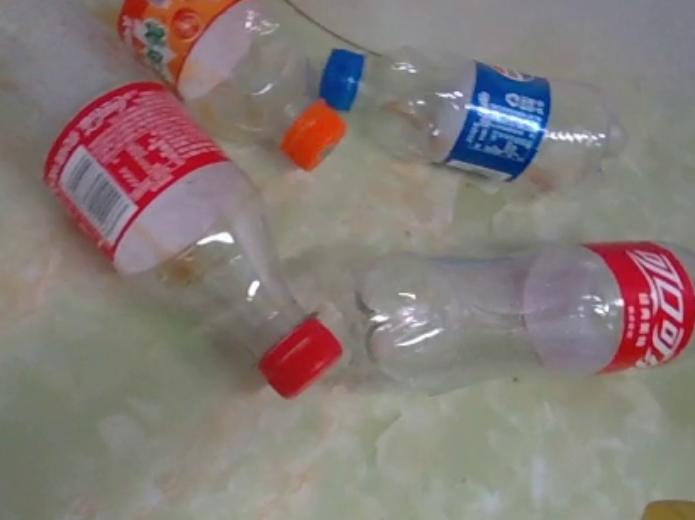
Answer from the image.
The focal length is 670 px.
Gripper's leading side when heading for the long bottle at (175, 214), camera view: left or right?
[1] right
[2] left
[2] left

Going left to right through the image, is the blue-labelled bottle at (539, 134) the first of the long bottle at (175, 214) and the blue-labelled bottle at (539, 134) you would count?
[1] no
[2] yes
[1] no

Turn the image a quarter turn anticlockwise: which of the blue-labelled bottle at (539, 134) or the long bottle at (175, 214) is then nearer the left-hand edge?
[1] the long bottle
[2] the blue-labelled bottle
[2] the blue-labelled bottle

